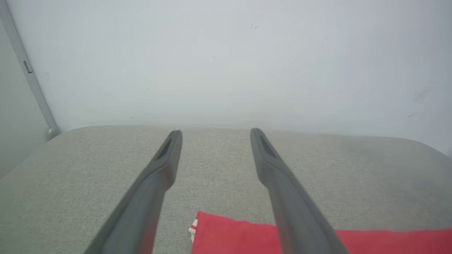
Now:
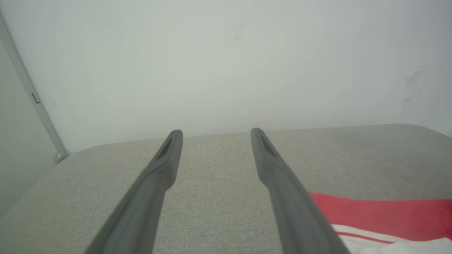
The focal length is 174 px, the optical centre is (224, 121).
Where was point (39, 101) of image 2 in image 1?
[32, 71]
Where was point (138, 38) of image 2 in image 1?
[145, 14]
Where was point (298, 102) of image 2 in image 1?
[305, 104]
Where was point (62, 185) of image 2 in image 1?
[50, 168]
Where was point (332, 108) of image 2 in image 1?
[338, 114]
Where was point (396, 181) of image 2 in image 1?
[400, 201]
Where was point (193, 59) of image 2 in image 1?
[202, 45]
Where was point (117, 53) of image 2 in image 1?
[120, 28]
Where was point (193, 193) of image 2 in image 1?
[193, 193]
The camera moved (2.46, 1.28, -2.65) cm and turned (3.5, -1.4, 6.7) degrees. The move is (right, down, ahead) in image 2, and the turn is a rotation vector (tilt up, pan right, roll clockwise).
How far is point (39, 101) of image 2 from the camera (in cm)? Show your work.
In image 1: (32, 71)
Lens distortion: too large to triangulate
Depth by eye ≈ 56.0 cm
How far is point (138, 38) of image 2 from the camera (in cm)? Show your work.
In image 1: (145, 14)
Lens distortion: small
With the camera's turn undone = (145, 14) rotated by (-3.5, 1.4, -6.7) degrees = (142, 38)
Parallax in x = 142 - 138 = 4 px, too small to triangulate
Depth by eye ≈ 51.6 cm
